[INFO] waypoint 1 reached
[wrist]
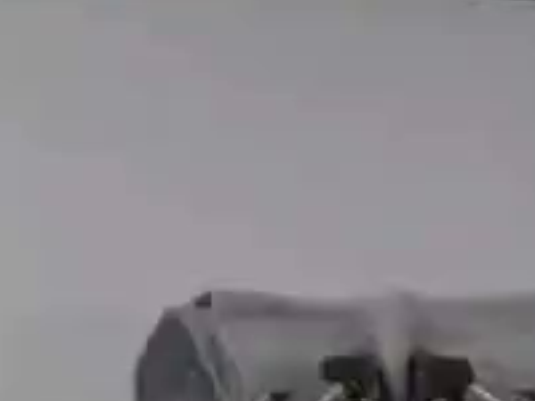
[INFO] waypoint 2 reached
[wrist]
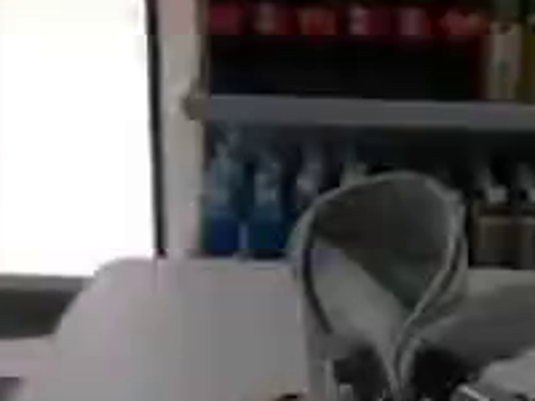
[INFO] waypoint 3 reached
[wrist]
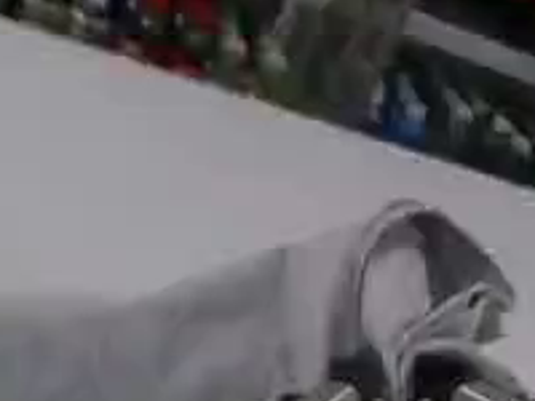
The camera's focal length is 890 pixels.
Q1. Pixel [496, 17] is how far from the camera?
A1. 1.462 metres

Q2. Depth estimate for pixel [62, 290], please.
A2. 0.365 metres

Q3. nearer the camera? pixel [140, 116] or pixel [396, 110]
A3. pixel [140, 116]

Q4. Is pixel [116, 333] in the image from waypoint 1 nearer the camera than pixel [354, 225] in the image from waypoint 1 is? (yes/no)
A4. yes

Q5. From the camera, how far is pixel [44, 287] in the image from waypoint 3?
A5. 0.362 metres

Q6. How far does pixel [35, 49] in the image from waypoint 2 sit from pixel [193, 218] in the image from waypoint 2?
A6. 0.704 metres

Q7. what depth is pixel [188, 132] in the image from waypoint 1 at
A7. 0.426 metres

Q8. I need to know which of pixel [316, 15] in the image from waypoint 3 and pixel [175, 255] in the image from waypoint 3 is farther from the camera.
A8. pixel [316, 15] in the image from waypoint 3

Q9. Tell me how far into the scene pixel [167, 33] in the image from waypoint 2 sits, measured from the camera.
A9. 1.400 metres

